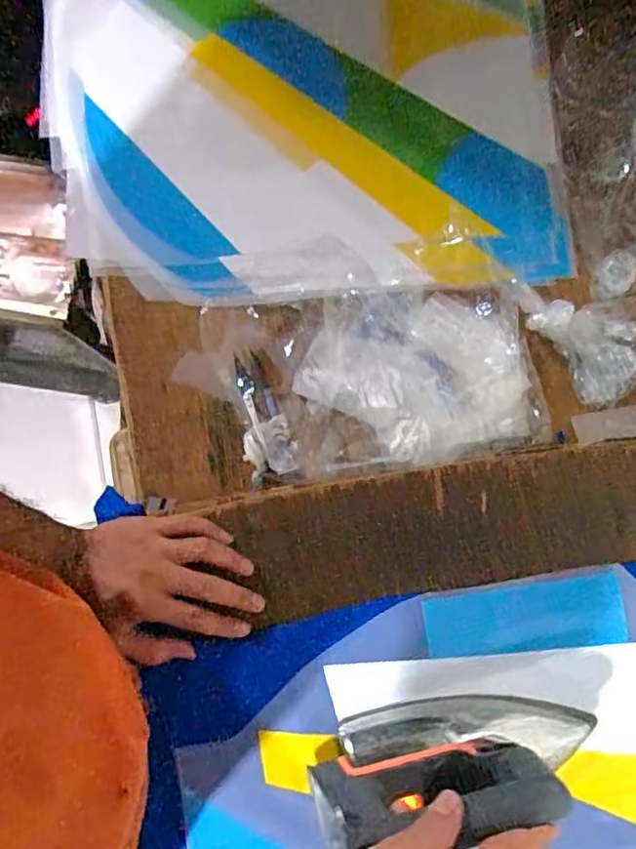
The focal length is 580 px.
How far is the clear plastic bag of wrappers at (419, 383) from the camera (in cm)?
55.0
